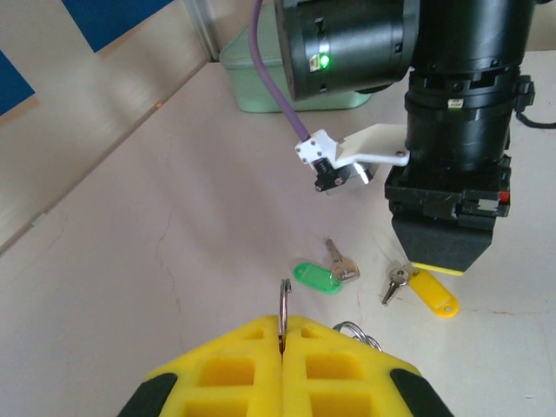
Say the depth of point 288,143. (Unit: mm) 479 mm.
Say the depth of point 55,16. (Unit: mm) 515 mm.
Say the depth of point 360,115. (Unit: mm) 483 mm.
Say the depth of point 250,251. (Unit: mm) 366 mm.
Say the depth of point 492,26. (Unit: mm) 154 mm.
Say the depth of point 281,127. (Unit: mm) 513 mm.
